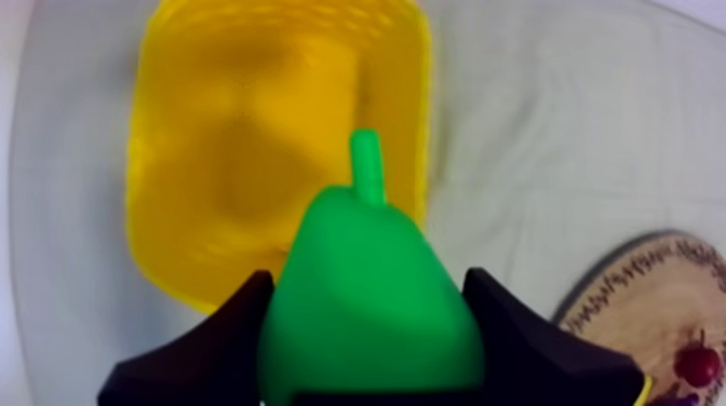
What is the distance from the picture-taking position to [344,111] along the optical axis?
1.139ft

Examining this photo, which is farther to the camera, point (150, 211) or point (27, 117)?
point (27, 117)

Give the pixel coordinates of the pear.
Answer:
(362, 259)

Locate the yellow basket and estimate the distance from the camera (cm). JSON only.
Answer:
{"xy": [162, 216], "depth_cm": 28.5}

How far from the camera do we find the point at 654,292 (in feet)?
1.189

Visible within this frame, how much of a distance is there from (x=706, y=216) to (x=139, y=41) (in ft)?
2.102

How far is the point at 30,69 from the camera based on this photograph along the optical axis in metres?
0.336

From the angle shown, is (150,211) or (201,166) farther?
(201,166)

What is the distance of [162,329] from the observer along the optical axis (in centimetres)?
35.8

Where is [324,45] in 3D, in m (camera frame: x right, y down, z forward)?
(-0.032, -0.136, 0.335)

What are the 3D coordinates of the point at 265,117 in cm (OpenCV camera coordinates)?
(-8.2, -7.6, 34.3)

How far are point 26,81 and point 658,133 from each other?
2.283 ft

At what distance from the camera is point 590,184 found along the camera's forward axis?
36.4 cm

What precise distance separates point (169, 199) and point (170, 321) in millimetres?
135

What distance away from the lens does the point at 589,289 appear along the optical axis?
13.95 inches

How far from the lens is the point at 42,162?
34.3cm

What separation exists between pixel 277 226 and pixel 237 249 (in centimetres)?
4.0

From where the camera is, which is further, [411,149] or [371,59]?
[371,59]

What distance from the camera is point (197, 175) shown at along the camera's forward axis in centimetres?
33.0
